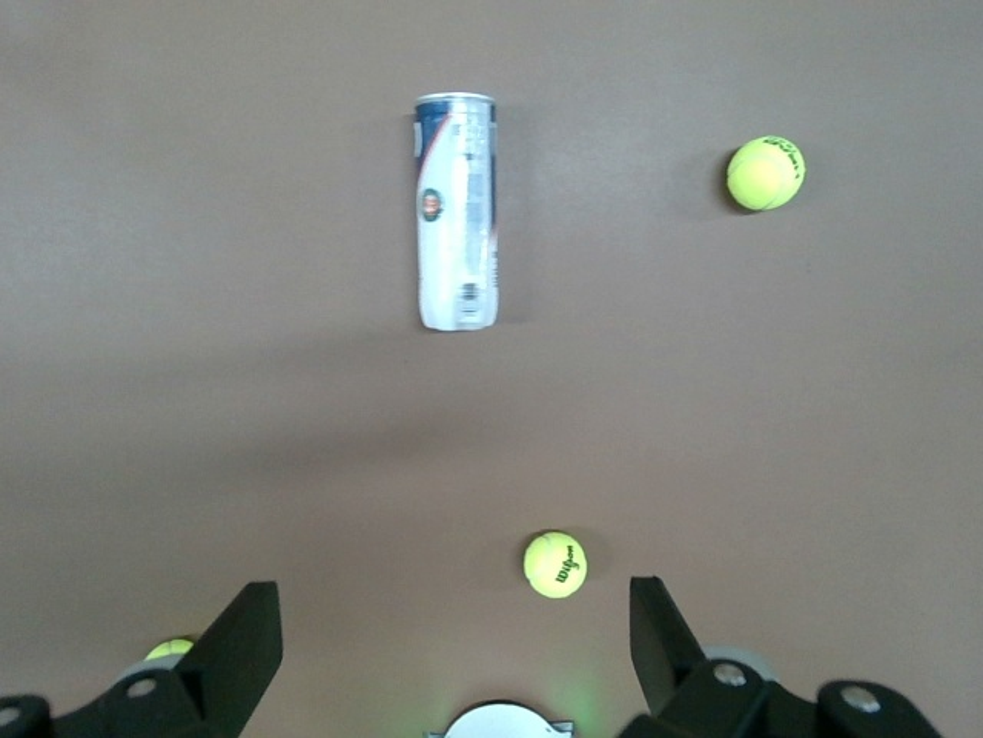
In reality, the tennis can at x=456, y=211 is 7 cm wide.
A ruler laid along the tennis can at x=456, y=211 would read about 21 cm.
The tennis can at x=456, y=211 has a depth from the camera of 54 cm.
